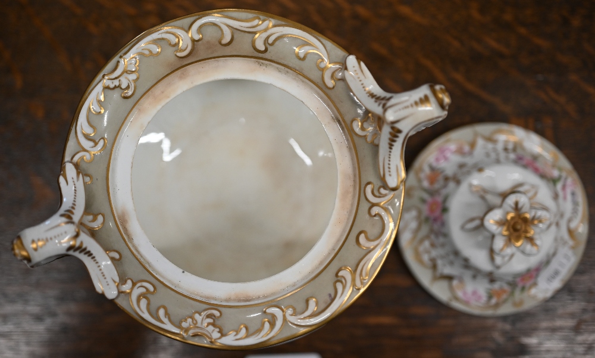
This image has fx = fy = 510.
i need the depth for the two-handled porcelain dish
Approximately 32.9 cm.
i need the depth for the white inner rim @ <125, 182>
Approximately 30.8 cm.
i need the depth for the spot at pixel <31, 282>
Approximately 41.8 cm.
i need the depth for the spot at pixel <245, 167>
Approximately 32.9 cm.
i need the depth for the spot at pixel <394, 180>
Approximately 29.7 cm.
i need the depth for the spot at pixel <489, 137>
Approximately 42.6 cm.
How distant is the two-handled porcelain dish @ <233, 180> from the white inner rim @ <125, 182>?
Approximately 6.6 cm.
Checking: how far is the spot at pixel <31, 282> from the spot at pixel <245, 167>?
Approximately 22.4 cm.
